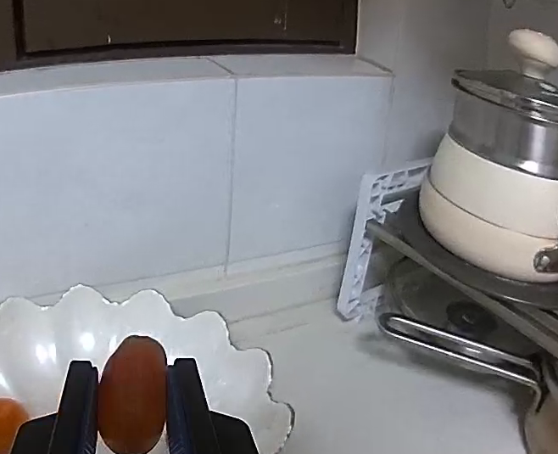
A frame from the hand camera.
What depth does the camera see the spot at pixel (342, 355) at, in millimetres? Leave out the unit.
514
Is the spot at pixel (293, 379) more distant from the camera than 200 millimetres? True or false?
true
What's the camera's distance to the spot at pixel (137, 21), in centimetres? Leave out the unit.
43.8
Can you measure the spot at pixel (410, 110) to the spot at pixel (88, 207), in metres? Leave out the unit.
0.359
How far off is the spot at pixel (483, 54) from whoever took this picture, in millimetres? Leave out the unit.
589
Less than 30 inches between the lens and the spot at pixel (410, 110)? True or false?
true
